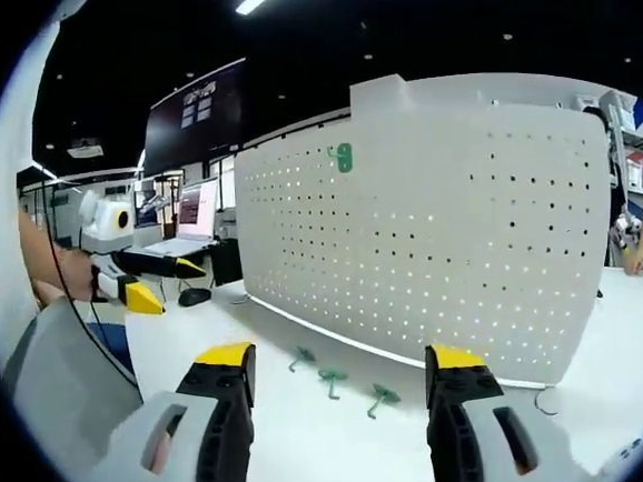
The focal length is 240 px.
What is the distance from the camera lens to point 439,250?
26.8 centimetres

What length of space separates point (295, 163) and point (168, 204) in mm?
4521

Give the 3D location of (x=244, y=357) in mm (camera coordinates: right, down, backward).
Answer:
(-34, 50, -89)

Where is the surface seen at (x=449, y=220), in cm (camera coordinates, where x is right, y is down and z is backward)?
(15.4, -2.5, -25.3)

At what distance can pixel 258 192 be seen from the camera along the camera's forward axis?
495 mm

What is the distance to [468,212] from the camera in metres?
0.23

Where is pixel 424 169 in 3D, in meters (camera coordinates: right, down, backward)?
(0.127, -0.089, -0.263)

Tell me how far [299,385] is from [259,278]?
307mm

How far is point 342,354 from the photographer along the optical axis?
36.2cm

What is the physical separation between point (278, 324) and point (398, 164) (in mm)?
384

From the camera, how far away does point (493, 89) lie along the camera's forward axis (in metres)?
1.64

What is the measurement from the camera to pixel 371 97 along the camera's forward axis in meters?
2.63

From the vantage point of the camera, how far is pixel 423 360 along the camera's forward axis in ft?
1.00

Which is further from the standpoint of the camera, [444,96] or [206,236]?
[444,96]

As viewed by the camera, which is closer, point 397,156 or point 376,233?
point 397,156

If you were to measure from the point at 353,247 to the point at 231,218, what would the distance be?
3288 millimetres

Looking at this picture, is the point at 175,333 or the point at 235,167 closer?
the point at 175,333

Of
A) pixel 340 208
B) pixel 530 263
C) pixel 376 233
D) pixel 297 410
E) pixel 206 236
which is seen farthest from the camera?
pixel 206 236

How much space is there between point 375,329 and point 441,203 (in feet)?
0.72

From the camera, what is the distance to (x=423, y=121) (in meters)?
0.25

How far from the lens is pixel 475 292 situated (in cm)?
24.3

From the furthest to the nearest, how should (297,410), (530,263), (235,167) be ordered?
(235,167) → (297,410) → (530,263)

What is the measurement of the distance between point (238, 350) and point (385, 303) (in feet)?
0.91
